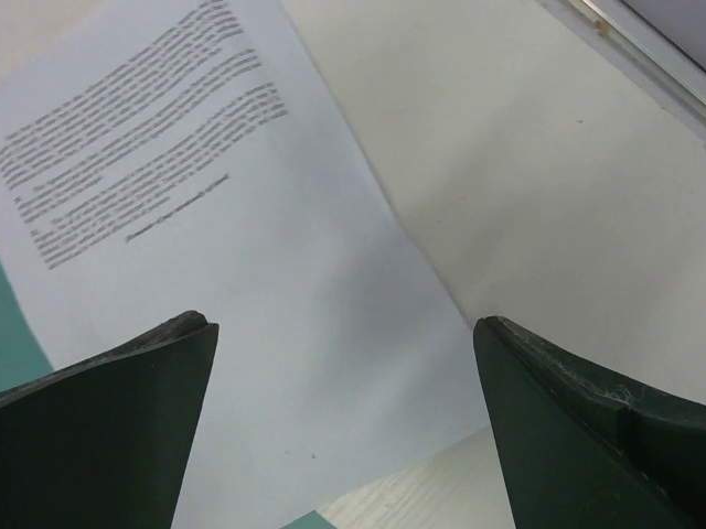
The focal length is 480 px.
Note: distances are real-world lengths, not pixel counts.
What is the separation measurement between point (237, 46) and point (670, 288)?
0.844 feet

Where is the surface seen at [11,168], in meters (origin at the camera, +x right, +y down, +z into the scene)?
(-0.197, -0.056, 0.273)

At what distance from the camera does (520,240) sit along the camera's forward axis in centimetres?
24.3

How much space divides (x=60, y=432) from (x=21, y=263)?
24.7 cm

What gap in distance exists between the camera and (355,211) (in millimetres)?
252

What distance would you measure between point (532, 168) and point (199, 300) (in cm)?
18.8

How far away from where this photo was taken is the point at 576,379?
9.0 cm

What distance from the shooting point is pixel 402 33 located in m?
0.252

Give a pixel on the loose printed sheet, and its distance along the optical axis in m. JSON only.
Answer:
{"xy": [218, 254], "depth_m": 0.259}

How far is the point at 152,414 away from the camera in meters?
0.106

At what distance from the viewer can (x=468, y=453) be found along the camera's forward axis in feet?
0.796

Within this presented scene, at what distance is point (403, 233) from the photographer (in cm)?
24.9

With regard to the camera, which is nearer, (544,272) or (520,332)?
(520,332)

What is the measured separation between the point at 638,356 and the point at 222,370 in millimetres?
213

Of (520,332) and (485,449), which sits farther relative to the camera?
(485,449)

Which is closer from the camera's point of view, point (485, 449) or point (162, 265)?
point (485, 449)

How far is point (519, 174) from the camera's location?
0.800 ft

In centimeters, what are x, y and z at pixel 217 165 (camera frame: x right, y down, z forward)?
(-7.3, -5.4, 26.0)
